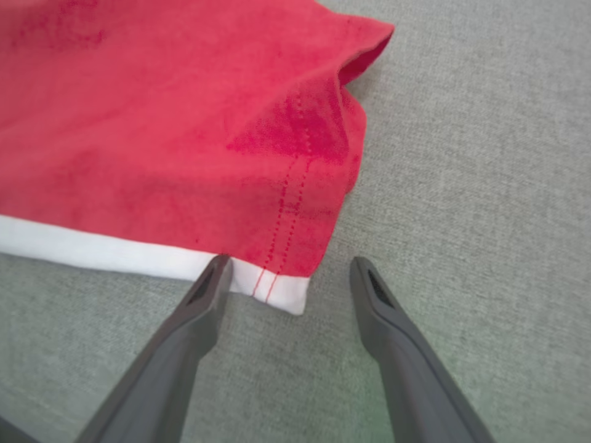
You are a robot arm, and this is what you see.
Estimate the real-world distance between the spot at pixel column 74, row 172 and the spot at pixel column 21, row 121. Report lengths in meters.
about 0.04 m
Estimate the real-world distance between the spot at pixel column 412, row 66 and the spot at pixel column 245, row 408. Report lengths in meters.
about 0.15 m
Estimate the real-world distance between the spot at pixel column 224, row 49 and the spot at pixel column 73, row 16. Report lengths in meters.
about 0.07 m
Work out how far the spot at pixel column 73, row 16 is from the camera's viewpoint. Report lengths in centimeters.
about 13 cm
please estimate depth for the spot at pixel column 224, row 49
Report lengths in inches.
about 5 in
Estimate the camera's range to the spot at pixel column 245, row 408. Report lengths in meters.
about 0.09 m
